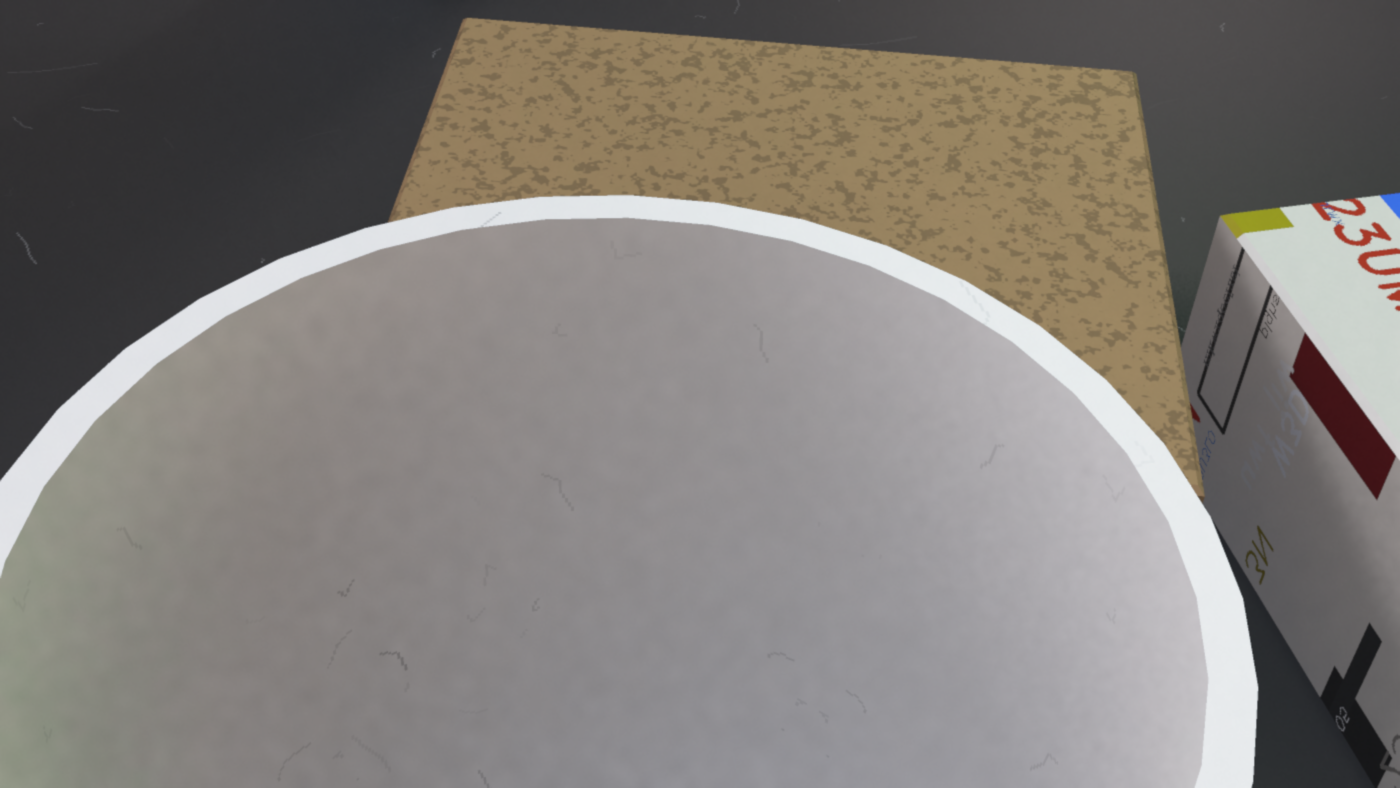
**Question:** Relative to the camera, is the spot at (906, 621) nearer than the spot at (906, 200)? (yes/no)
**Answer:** yes

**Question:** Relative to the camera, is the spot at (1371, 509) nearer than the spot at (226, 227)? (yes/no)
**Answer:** yes

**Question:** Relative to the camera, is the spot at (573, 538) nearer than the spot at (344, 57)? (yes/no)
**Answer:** yes

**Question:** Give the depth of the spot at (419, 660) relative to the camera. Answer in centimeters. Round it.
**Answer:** I'd say 16 cm.

